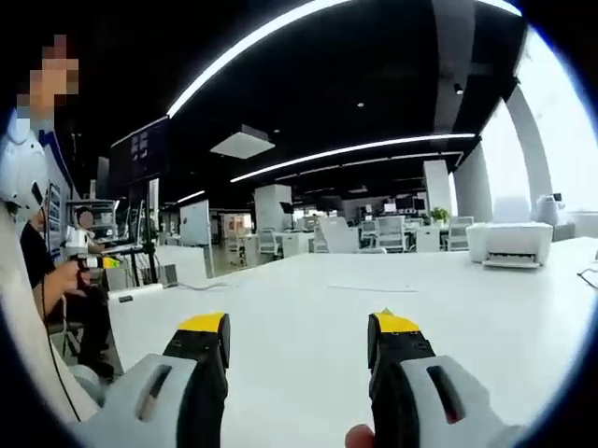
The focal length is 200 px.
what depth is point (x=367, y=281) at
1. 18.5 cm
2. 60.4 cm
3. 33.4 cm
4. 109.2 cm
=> 2
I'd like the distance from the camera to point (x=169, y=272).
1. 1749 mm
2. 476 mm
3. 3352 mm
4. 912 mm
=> 1
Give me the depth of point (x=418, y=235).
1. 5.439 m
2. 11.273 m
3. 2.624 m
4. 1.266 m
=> 3
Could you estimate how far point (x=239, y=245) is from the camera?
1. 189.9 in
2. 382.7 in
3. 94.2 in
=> 1
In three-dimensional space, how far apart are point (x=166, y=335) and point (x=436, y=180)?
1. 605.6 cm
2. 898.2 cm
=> 1
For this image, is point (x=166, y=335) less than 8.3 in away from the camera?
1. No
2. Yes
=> 1
